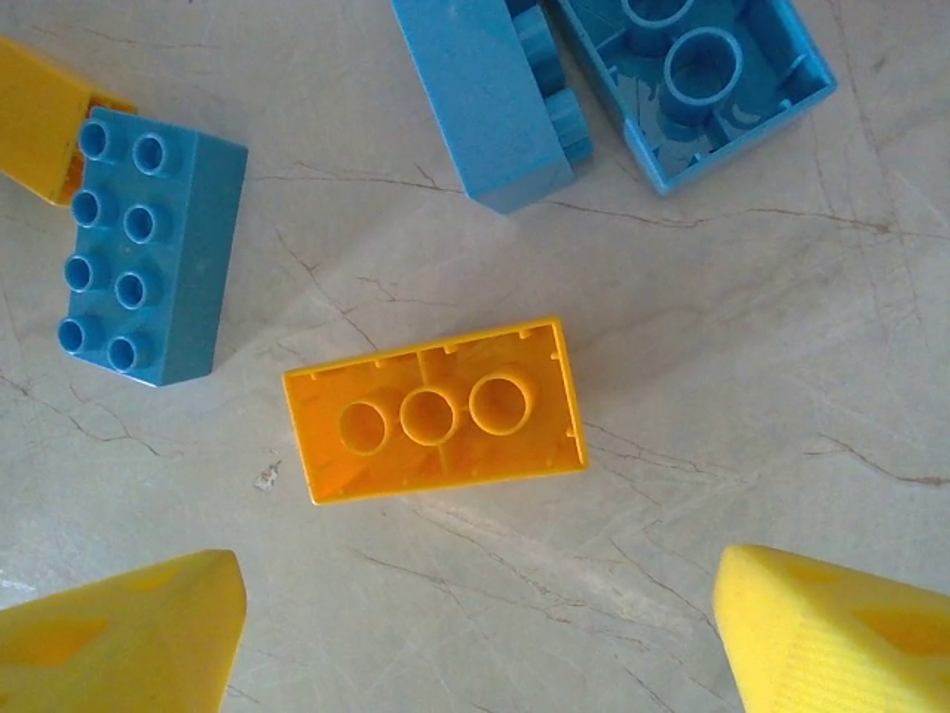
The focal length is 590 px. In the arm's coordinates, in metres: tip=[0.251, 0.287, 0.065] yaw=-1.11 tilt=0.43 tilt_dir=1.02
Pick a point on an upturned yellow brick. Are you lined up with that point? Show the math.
Upturned yellow brick: pixel (434, 412)
Going straight down, the gripper lands at: (527, 480)
Offset right in the image ~ -0.018 m
Offset up in the image ~ 0.020 m
Image right, in the arm's axes = (cos(yaw), sin(yaw)) = (cos(-1.11), sin(-1.11)) = (0.445, -0.896)
Image up, in the arm's axes = (-sin(yaw), cos(yaw)) = (0.896, 0.445)
Move = offset right * image right + offset up * image up = -0.018 * (0.445, -0.896) + 0.020 * (0.896, 0.445) = (0.010, 0.025) m
New position = tip + move = (0.251, 0.287) + (0.010, 0.025) = (0.261, 0.312) m
Length of the move = sqrt(0.010**2 + 0.025**2) = 0.027 m
Lined up (within 0.02 m)? 0.027 >= 0.02, so no
